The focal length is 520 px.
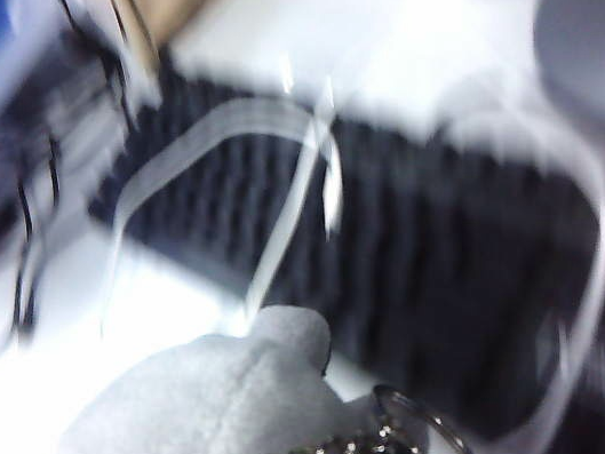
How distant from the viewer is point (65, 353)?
14.20 inches

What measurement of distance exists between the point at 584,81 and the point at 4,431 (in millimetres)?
423

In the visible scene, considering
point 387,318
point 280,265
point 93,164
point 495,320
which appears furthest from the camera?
point 93,164

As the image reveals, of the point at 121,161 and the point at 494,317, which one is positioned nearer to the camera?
the point at 494,317

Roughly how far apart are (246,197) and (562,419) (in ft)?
0.605

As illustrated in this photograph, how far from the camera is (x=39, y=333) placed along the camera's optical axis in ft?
1.241

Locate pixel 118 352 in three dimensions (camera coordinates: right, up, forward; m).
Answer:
(-0.121, -0.083, 0.339)

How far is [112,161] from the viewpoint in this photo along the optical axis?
363 mm

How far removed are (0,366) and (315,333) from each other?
14.18 inches

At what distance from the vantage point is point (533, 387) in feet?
0.686

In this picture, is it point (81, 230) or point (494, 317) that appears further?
point (81, 230)

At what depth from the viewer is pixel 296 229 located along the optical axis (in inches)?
10.71

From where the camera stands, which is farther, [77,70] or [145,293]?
[77,70]

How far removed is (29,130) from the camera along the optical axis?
454mm

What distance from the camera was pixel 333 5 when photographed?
0.368 m

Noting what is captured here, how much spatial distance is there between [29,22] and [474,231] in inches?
15.90

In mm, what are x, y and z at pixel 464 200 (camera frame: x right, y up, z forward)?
(73, 12, 238)

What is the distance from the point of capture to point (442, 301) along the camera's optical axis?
8.97 inches

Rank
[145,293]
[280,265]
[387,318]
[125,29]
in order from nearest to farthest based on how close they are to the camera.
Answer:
[387,318]
[280,265]
[145,293]
[125,29]

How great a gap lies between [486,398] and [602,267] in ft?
0.224

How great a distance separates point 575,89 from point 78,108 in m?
0.380

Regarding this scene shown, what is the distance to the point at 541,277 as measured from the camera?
0.213 metres

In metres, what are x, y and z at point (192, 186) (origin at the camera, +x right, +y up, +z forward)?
(-0.068, 0.025, 0.318)
